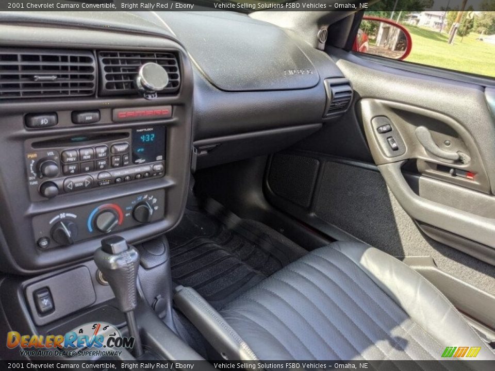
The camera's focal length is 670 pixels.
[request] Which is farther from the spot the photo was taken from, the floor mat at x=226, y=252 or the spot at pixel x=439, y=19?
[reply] floor mat at x=226, y=252
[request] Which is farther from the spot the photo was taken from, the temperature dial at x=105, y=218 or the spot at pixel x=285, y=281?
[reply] spot at pixel x=285, y=281
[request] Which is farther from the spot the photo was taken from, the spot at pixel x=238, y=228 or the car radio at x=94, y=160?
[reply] spot at pixel x=238, y=228
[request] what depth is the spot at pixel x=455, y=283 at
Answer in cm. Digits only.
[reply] 123.2
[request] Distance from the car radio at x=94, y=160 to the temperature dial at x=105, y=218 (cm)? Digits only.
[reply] 8.6
